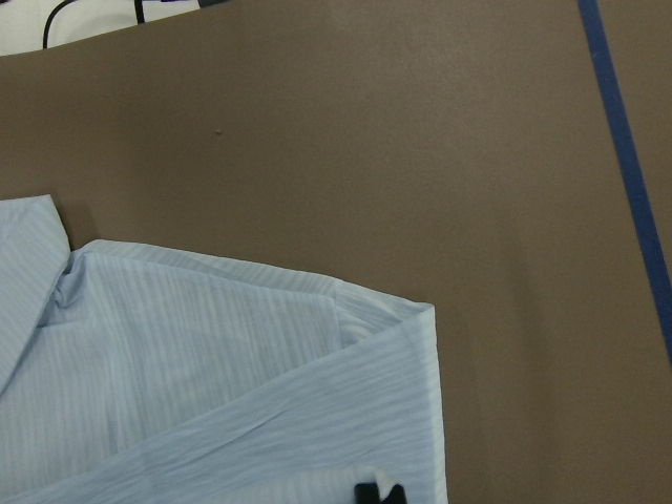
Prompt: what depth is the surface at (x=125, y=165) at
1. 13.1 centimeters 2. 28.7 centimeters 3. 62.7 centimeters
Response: 2

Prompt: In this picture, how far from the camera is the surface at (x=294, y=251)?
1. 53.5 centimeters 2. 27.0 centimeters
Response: 2

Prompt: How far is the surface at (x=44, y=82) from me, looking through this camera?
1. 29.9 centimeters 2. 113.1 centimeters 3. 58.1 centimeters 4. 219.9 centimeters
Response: 1

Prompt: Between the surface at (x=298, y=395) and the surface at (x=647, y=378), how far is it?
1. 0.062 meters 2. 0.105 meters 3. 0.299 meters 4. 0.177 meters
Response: 4

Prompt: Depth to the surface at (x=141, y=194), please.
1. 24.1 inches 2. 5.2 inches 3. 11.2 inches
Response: 3

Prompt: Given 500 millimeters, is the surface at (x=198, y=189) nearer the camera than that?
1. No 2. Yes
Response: 2

